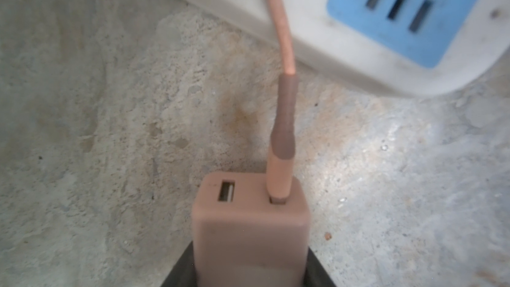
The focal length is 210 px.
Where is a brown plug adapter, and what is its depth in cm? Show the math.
Pixel: (250, 234)
Opposite edges: (192, 238), (308, 238)
Size in pixels = 308 - 192 = 116 px
Physical size ≈ 3.9 cm
Depth = focal length * physical size / size in pixels = 210 * 3.9 / 116 = 7.1 cm
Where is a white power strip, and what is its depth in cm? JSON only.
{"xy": [385, 57], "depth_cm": 5.5}
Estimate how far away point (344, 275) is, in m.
0.105
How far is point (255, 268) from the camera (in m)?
0.071
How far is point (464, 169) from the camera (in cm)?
8.9
